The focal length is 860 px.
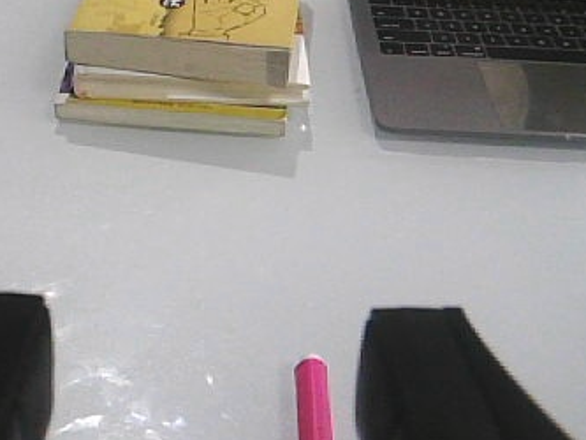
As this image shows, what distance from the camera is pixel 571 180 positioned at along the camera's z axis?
575 mm

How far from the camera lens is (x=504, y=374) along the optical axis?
0.101 metres

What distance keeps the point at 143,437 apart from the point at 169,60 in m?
0.246

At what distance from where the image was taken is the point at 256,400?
42.4cm

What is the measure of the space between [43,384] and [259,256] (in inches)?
15.24

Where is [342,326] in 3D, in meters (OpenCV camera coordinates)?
(0.026, 0.056, 0.464)

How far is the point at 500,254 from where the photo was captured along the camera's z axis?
0.517 metres

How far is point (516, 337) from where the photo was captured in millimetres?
473

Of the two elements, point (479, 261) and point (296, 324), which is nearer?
point (296, 324)

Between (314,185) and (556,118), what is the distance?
0.186 metres

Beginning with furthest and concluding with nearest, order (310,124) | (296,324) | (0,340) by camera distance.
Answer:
(310,124), (296,324), (0,340)

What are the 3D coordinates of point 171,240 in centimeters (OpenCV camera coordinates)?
(-7.0, 1.2, 49.5)

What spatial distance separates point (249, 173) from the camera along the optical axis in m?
0.547

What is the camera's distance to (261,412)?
0.420 meters

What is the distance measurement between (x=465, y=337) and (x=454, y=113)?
51.1 centimetres

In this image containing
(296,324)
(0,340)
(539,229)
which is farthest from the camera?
(539,229)

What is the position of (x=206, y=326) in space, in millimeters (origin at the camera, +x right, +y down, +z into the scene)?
(-45, 55, 453)

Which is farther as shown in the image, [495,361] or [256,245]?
[256,245]

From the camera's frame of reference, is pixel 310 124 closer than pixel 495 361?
No

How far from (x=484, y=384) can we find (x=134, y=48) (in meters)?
0.473

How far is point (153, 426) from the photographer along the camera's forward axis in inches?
15.99

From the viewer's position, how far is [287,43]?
534 mm

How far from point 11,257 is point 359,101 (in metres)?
0.273
